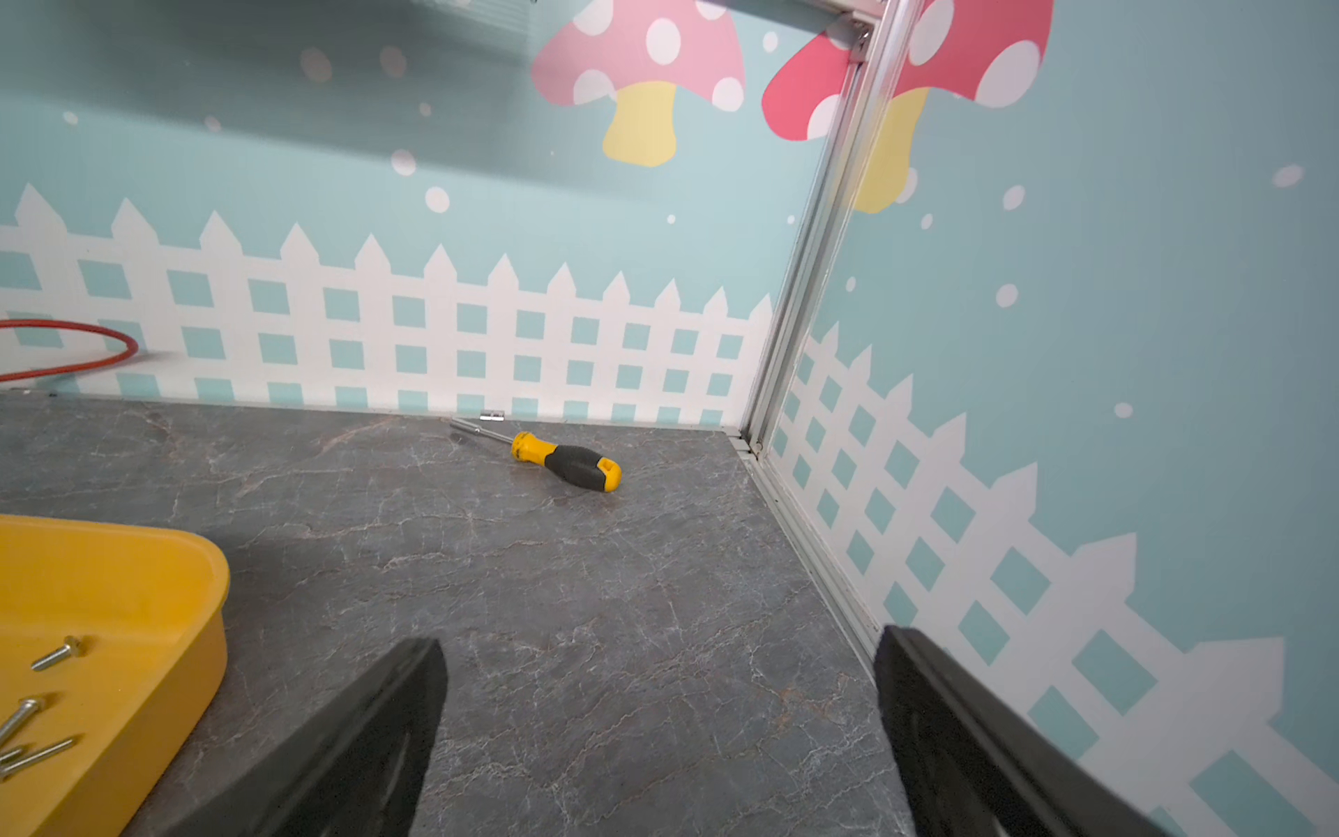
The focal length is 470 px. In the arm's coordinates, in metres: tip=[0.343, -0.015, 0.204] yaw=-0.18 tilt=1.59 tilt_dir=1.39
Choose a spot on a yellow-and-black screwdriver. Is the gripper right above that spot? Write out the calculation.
Yellow-and-black screwdriver: pixel (593, 472)
Where the gripper would land: below the image
Gap right in the image ≈ -0.035 m
Gap up in the image ≈ 0.306 m
Image right, in the arm's axes = (cos(yaw), sin(yaw)) = (cos(-0.18), sin(-0.18)) = (0.984, -0.179)
Image up, in the arm's axes = (-sin(yaw), cos(yaw)) = (0.179, 0.984)
Move = gap right × image right + gap up × image up = -0.035 × (0.984, -0.179) + 0.306 × (0.179, 0.984) = (0.020, 0.307) m
New position = tip + move = (0.343, -0.015) + (0.020, 0.307) = (0.363, 0.292) m
Distance to move = √(0.020² + 0.307²) = 0.308 m
Lined up (within 0.02 m)? 0.308 ≥ 0.02, so no
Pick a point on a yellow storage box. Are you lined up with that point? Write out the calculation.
Yellow storage box: pixel (127, 588)
Where the gripper would land: below the image
Gap right in the image ≈ -0.265 m
Gap up in the image ≈ 0.122 m
Image right, in the arm's axes = (cos(yaw), sin(yaw)) = (cos(-0.18), sin(-0.18)) = (0.984, -0.179)
Image up, in the arm's axes = (-sin(yaw), cos(yaw)) = (0.179, 0.984)
Move = gap right × image right + gap up × image up = -0.265 × (0.984, -0.179) + 0.122 × (0.179, 0.984) = (-0.239, 0.167) m
New position = tip + move = (0.343, -0.015) + (-0.239, 0.167) = (0.104, 0.152) m
Distance to move = √((-0.239)² + 0.167²) = 0.292 m
Lined up (within 0.02 m)? 0.292 ≥ 0.02, so no
